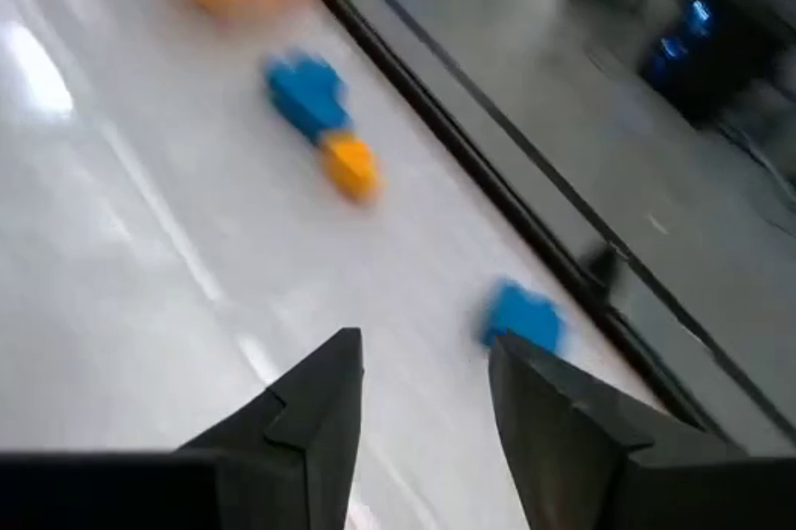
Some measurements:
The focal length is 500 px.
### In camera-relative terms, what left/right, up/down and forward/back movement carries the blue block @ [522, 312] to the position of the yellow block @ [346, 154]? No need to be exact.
15 centimetres left; 14 centimetres up; 3 centimetres forward

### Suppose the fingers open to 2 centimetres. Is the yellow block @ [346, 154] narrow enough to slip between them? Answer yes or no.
No

